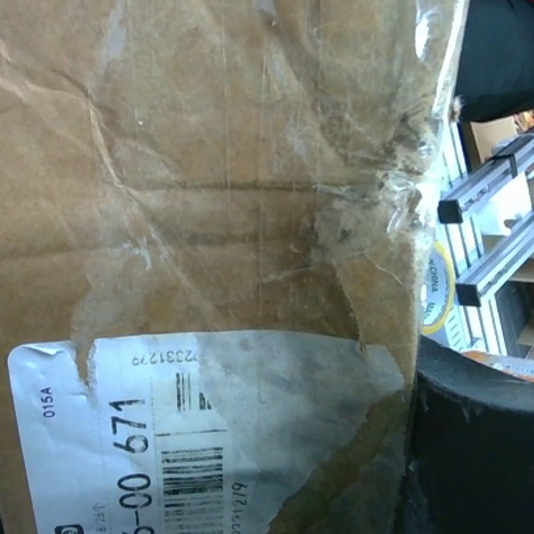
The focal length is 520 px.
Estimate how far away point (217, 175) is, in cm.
6.8
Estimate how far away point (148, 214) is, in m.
0.069
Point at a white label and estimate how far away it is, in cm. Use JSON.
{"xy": [194, 432], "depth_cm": 7.8}
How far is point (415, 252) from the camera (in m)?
0.071
